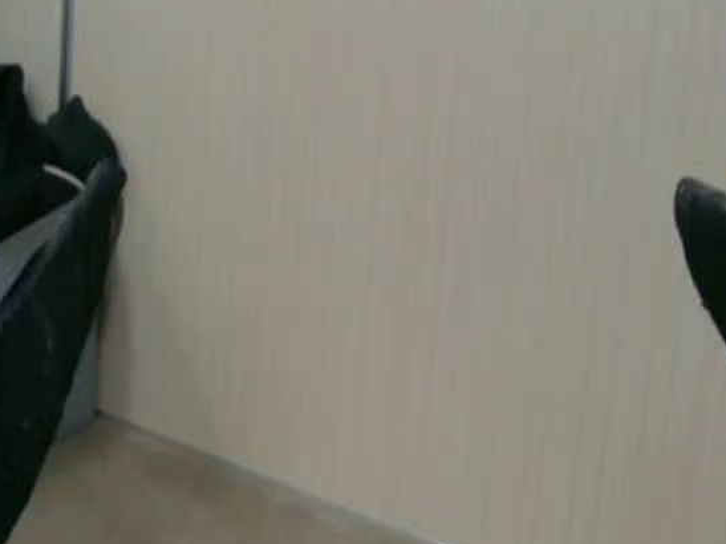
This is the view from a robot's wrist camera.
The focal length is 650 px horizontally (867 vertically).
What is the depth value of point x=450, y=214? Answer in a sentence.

In this image, the depth of point x=450, y=214 is roughly 85.8 centimeters.

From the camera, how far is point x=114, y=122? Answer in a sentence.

The camera is separated from point x=114, y=122 by 102.3 centimeters.

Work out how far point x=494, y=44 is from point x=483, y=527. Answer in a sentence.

As the crow flies, point x=494, y=44 to point x=483, y=527 is 48.1 centimeters.

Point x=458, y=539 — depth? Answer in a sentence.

Point x=458, y=539 is at a depth of 90.9 centimeters.

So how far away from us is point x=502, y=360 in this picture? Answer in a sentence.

From the lens, point x=502, y=360 is about 85.8 centimeters away.

